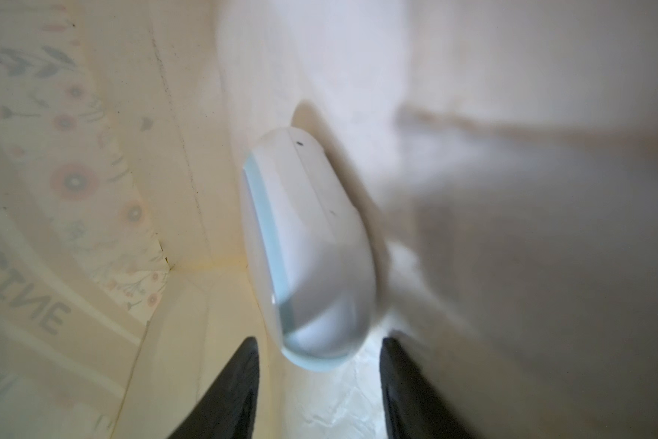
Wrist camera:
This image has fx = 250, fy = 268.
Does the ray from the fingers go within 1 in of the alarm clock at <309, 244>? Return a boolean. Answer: False
